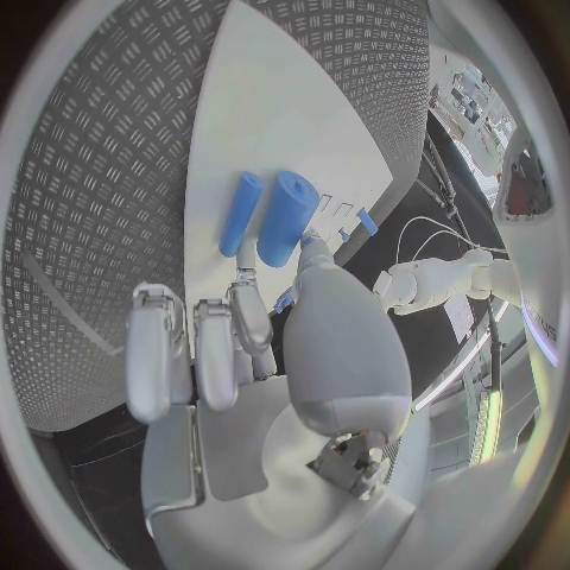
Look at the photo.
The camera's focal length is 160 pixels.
Input: how far is the surface at 235,245 from the surface at 287,227 in real life
Answer in mm. No need to be exact. Tell me briefly.
Output: Looks like 40 mm.
Input: How distant is the surface at 183,149 from the surface at 292,162, in mm? No need to be exact. Tell me briefly.
Output: They're about 76 mm apart.
Input: Which is at less depth: the surface at 159,219 or the surface at 287,227? Tell me briefly.
Output: The closer one is the surface at 159,219.
Input: From where the camera stands, is the surface at 235,245 or the surface at 183,149 closer? Tell me briefly.
Output: It looks like the surface at 183,149 is nearer.
Input: Guess how far the surface at 292,162 is from the lens. Answer in mm. No need to be exact. Tell me briefly.
Output: It's about 106 mm away.
Input: Give me the range from the camera to the surface at 228,270. Answer in mm. No need to be exact. Tell me briefly.
Output: About 159 mm from the camera.
Input: What's the 3D distance the surface at 228,270 to the surface at 251,125, in mm? No need to be exact. Tell me briefly.
Output: I'd say 112 mm.
Input: Camera-to-surface at 251,125 range, in mm? No need to be exact. Tell me briefly.
Output: I'd say 69 mm.
